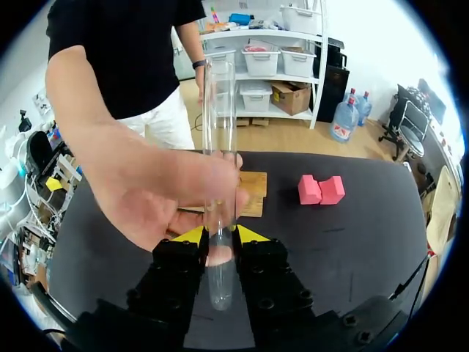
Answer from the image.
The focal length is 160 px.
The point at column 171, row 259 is 186 millimetres above the table.
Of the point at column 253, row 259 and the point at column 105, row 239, the point at column 105, row 239 is lower.
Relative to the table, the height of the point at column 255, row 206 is 15 millimetres.
